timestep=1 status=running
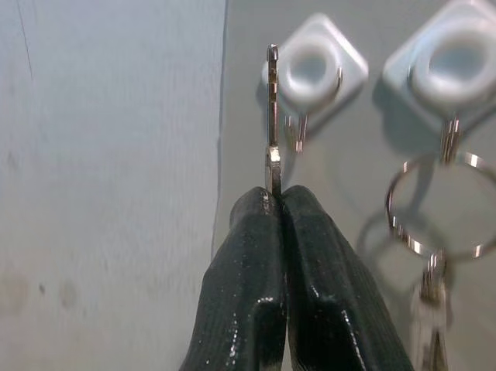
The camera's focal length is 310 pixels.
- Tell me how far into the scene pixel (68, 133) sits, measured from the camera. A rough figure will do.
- 9 inches.
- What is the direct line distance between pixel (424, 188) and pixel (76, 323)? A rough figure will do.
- 11 inches.
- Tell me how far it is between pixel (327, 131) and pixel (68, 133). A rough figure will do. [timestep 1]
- 8 inches.
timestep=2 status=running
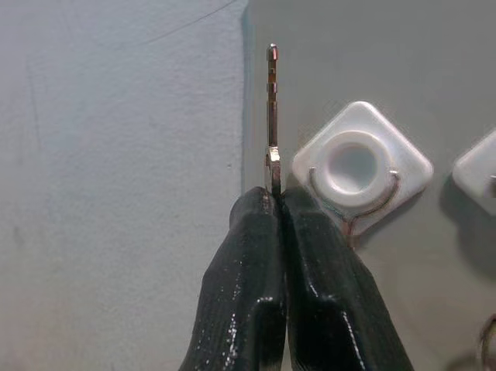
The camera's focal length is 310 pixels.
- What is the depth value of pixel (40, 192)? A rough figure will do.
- 10 inches.
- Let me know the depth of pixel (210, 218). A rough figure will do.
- 7 inches.
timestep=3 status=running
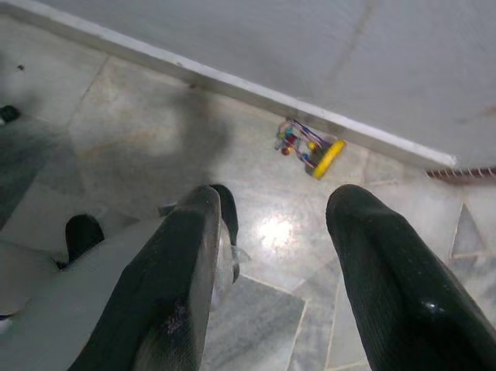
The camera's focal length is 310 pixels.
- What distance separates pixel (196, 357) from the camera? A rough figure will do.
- 3 inches.
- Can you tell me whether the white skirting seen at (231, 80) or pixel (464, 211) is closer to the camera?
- The white skirting seen at (231, 80).
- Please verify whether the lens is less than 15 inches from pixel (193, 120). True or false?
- False.
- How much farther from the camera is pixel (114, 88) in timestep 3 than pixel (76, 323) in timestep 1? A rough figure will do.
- 15 inches.
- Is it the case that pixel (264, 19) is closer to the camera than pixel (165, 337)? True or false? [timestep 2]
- True.
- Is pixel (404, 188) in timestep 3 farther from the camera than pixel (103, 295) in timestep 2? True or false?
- True.
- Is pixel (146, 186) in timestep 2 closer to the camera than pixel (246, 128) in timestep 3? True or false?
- True.
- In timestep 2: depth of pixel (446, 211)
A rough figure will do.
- 5 inches.
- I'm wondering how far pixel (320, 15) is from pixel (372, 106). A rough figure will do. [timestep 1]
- 2 inches.
